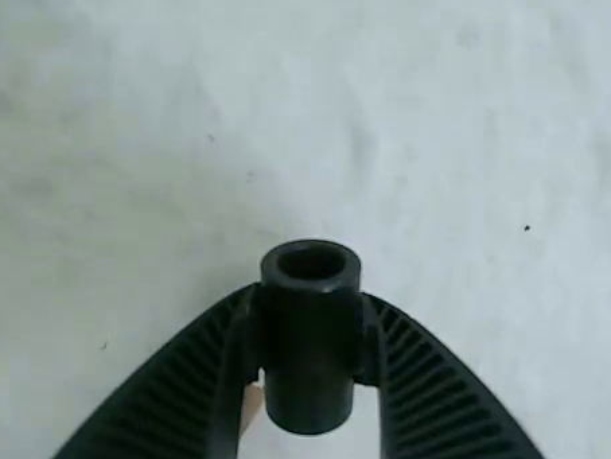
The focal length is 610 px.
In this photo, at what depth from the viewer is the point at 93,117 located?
0.484ft

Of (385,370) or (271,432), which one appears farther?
(271,432)

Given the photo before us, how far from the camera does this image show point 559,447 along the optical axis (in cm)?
15.4

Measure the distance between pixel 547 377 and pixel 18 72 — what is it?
148 mm

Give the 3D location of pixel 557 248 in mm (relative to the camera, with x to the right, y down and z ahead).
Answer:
(63, 5, 148)

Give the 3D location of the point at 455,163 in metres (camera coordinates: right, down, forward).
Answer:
(0.037, -0.016, 0.146)

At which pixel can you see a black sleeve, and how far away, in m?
(307, 373), 0.120 m

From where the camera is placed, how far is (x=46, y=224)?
0.151m

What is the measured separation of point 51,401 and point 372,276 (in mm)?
86

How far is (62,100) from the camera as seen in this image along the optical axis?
5.81 inches

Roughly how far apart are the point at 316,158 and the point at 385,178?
17mm

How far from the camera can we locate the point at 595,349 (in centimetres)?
15.1

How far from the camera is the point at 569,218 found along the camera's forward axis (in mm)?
147

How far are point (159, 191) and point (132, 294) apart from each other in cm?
2.6

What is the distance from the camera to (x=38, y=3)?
145 millimetres

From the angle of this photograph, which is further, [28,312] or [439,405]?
[28,312]

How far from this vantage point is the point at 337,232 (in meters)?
0.149
